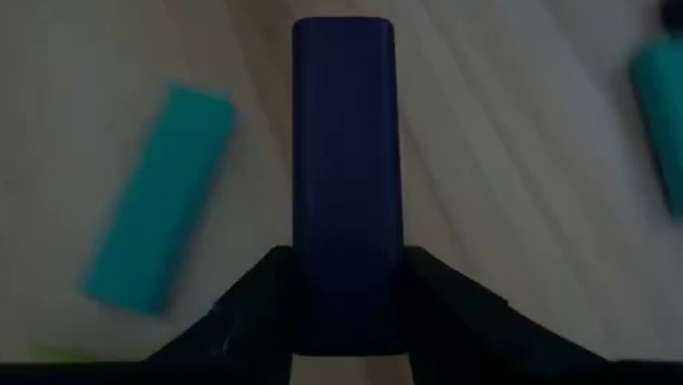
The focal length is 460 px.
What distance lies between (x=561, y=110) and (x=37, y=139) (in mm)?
206

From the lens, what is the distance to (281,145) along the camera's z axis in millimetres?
170

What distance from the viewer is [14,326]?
0.134m

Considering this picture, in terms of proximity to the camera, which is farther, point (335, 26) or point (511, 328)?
point (335, 26)

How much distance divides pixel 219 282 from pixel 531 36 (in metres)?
0.170

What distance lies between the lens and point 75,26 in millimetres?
168

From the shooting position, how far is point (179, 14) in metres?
0.178

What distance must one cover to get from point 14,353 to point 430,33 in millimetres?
193

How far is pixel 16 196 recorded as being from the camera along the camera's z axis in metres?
0.145

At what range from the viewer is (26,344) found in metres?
0.133

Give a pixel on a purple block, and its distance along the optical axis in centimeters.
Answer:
[344, 171], 9.9 centimeters

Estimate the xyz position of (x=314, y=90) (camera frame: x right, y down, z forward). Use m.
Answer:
(-0.006, -0.023, 0.102)

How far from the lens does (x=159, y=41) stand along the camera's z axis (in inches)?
6.80

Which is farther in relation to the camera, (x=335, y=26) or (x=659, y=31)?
(x=659, y=31)

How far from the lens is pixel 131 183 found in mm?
142

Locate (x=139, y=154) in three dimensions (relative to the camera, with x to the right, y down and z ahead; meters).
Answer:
(-0.072, -0.014, 0.158)

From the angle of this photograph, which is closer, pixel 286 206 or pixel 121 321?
pixel 121 321

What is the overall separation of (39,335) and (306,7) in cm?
15.6
